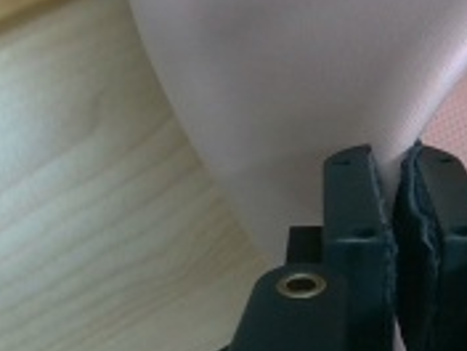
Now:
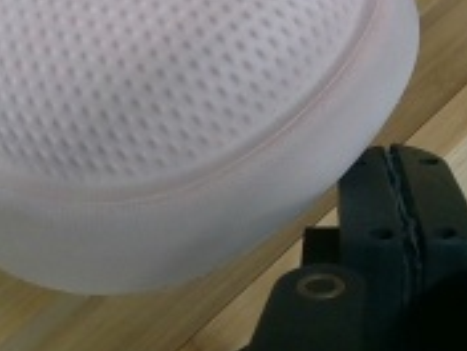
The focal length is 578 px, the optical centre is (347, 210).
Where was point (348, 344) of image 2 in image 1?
on the gripper
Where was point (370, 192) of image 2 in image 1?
on the gripper
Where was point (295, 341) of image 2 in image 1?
on the gripper
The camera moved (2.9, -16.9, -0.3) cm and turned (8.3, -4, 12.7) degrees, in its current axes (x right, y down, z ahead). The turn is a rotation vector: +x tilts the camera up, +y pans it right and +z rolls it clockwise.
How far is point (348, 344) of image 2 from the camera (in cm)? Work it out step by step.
In image 1: it moves with the camera, so can't triangulate
Estimated depth: about 6.7 cm
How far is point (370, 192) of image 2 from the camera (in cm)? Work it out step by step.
In image 1: it moves with the camera, so can't triangulate
Estimated depth: about 10.1 cm
